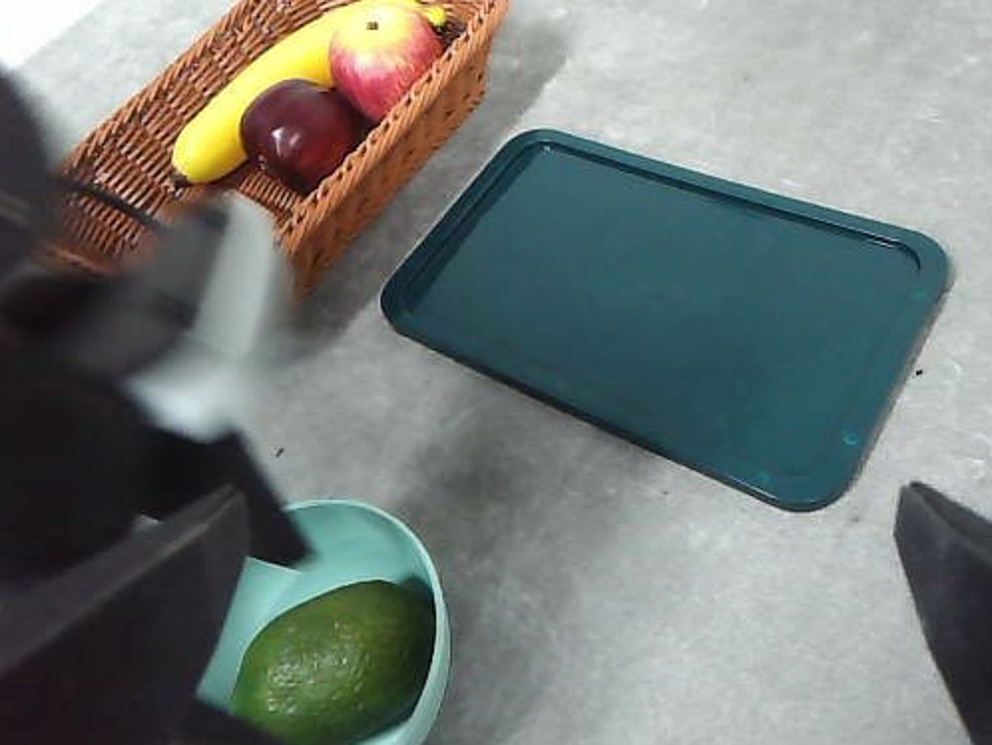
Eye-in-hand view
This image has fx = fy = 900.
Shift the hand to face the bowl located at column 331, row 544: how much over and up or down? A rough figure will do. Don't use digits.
left ten centimetres, then down sixteen centimetres
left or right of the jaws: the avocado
left
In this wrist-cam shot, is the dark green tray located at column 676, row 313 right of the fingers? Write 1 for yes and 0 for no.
1
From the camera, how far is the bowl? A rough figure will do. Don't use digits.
thirty-eight centimetres
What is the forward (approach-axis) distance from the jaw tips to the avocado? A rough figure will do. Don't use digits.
sixteen centimetres
